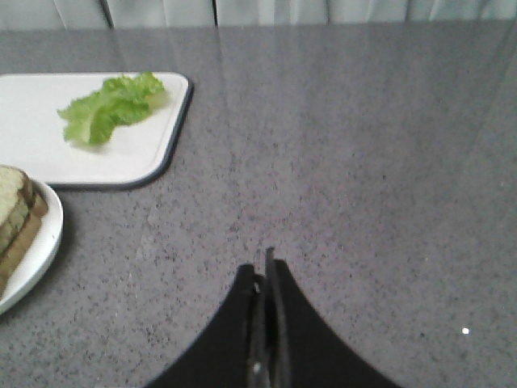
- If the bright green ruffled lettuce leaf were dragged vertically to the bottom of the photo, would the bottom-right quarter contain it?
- No
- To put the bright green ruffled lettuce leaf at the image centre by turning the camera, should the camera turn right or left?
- Left
